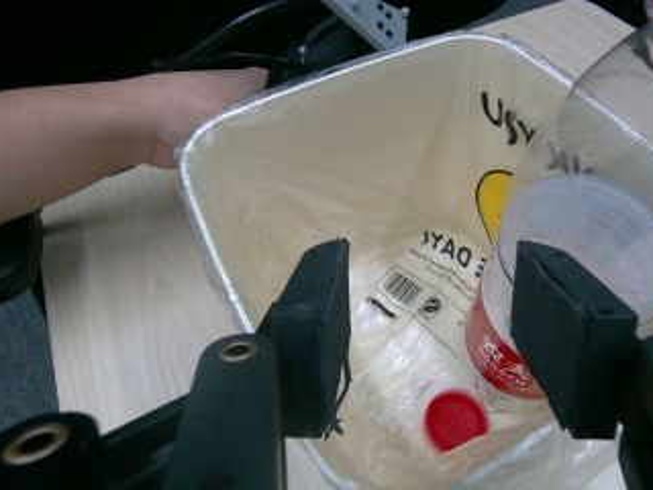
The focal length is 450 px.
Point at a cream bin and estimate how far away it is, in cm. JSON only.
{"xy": [268, 192], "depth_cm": 20.8}
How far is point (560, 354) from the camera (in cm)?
7.9
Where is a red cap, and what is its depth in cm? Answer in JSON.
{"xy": [451, 419], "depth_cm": 23.8}
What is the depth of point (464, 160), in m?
0.259
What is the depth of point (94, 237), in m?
0.317
